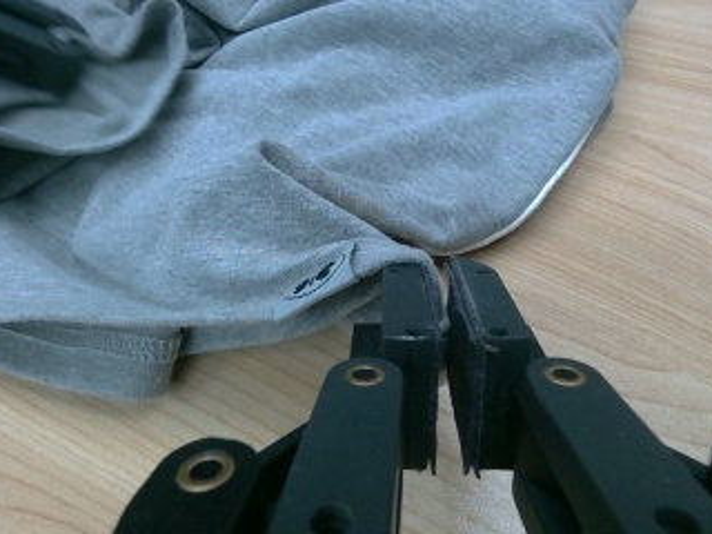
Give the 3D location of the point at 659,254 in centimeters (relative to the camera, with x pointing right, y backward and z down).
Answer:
(10.4, -15.7, -0.4)

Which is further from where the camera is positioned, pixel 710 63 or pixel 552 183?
pixel 710 63

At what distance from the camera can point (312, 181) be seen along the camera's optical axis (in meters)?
0.15

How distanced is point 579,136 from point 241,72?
0.15 meters

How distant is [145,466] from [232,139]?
122mm

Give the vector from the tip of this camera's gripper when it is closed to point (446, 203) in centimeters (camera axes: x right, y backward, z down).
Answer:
(1.2, -4.4, -2.7)

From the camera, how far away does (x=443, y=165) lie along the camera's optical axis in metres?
0.17

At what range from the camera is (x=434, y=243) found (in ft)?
0.49

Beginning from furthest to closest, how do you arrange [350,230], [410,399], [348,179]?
[348,179]
[350,230]
[410,399]

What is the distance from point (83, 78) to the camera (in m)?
0.21

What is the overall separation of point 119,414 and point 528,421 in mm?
128

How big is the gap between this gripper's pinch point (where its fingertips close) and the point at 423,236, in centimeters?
4.0

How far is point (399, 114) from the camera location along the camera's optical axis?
186 mm

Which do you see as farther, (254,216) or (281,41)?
(281,41)

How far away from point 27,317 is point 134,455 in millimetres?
49

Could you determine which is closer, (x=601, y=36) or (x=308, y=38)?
(x=601, y=36)

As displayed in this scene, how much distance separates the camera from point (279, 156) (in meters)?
0.16

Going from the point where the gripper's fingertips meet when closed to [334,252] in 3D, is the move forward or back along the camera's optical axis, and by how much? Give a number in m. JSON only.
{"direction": "forward", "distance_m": 0.019}

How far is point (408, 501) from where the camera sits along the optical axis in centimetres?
12.6

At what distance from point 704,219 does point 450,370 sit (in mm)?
132

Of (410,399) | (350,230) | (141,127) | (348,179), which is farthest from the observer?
(141,127)

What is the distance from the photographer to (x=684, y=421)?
0.417 ft

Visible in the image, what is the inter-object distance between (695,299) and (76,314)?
0.610 ft

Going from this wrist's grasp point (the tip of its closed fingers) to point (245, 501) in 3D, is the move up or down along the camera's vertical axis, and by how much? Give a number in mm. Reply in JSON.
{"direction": "down", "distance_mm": 19}

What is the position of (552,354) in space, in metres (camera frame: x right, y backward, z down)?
(0.060, -0.143, 0.027)

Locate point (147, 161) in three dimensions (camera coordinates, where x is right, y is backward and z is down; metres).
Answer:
(-0.083, -0.200, -0.042)

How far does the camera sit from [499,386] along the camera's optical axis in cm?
7.5
